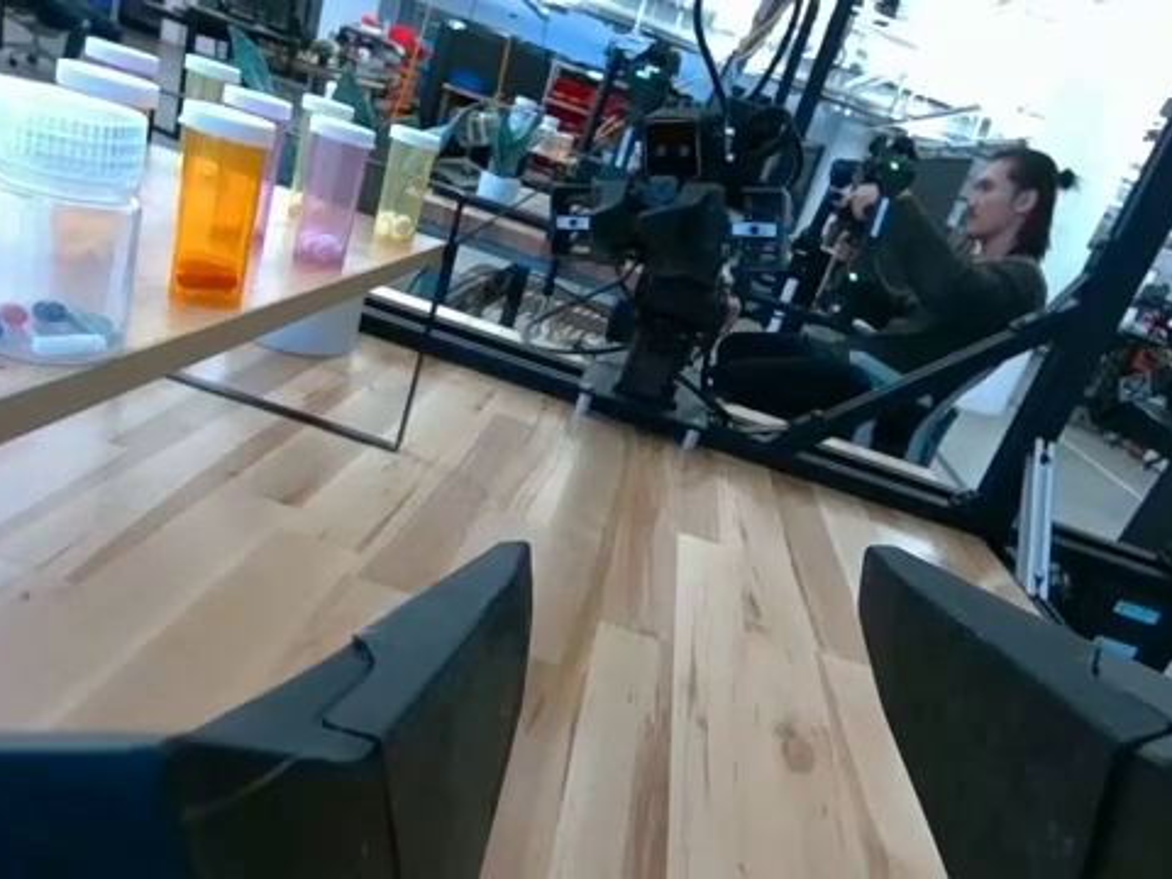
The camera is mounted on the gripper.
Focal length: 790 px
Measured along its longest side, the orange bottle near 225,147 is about 64 mm.
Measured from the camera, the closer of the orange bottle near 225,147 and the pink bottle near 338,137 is the orange bottle.
